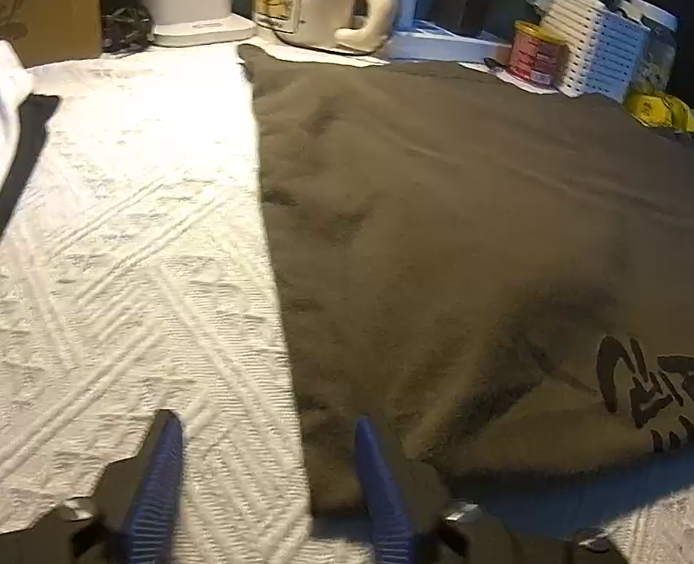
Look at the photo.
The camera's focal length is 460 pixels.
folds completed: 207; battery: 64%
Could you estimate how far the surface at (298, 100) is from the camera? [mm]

249 mm.

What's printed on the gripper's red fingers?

The fingers are blue, with no print visible.

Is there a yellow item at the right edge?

Yes, a yellow item is at the right edge near the back.

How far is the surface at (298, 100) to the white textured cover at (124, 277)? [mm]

149 mm.

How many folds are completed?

207 folds

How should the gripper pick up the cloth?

Pinch it gently at an edge or corner and lift slowly so it doesn't bunch up.

